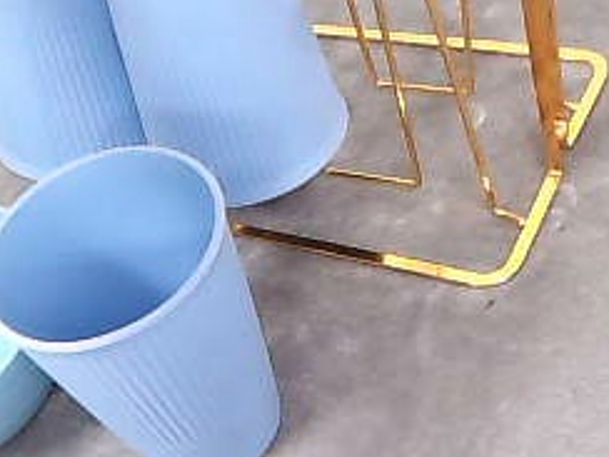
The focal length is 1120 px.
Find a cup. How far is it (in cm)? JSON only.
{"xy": [113, 273], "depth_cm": 39.0}
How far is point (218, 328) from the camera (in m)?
0.348
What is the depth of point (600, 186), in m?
0.443
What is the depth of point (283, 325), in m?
0.450
